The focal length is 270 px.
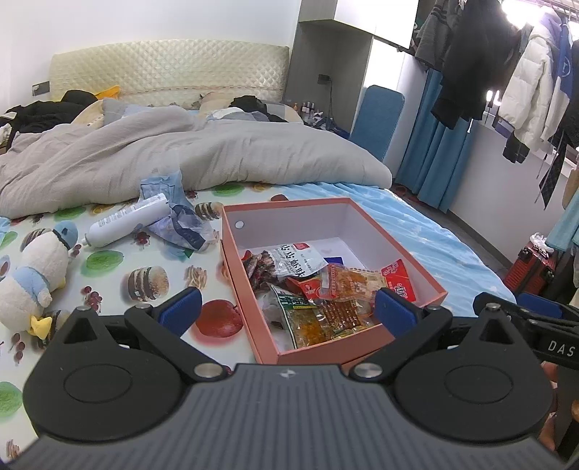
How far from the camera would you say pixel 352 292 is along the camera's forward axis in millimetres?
454

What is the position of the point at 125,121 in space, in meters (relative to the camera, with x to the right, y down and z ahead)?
(-0.548, -0.356, 0.728)

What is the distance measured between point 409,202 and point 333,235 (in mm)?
1908

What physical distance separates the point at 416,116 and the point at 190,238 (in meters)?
2.326

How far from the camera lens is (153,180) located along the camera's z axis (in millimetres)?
662

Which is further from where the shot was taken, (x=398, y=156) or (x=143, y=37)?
(x=398, y=156)

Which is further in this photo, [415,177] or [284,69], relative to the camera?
[415,177]

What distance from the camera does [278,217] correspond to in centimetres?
59.5

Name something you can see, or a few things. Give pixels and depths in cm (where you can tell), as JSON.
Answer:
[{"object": "open orange box", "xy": [231, 260]}, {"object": "white packet", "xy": [296, 257], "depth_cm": 52.8}, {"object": "red packet", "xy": [400, 280], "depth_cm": 47.3}, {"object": "white tube", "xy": [126, 220], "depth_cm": 53.0}, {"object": "grey duvet", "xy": [181, 155], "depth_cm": 72.4}, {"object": "orange packet", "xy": [347, 280], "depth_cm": 47.2}]

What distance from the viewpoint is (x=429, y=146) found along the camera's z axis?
2124mm

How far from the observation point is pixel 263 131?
98.3 cm

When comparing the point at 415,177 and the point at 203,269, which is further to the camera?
the point at 415,177

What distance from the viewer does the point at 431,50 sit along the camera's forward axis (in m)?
1.118

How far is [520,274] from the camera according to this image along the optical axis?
1194 mm

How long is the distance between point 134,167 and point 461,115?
1.602m

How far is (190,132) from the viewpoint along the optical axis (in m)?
0.898

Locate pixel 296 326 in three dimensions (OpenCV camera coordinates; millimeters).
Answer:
(9, 152, 401)

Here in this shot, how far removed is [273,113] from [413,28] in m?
1.410
